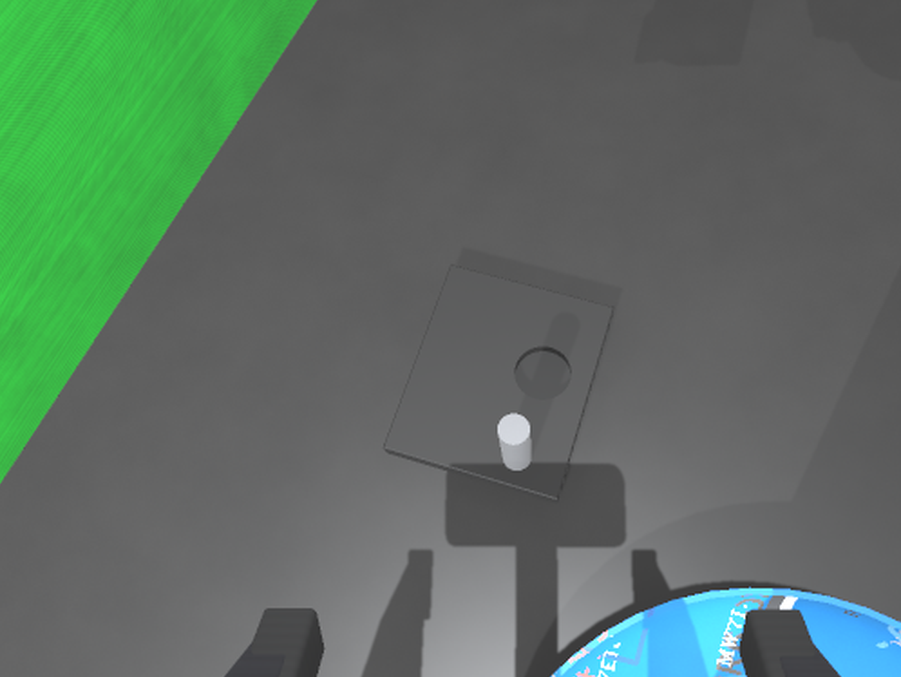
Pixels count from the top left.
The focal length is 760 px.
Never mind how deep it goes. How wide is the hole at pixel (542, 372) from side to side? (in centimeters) 2.3 cm.
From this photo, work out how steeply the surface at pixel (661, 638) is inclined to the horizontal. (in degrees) 41°.
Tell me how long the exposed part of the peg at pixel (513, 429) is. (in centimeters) 3.8 cm.
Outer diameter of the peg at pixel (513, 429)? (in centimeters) 1.1 cm.
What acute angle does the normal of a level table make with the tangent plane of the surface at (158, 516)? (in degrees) 90°.
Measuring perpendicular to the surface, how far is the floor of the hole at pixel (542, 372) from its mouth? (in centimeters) 0.5 cm.
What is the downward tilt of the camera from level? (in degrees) 66°.
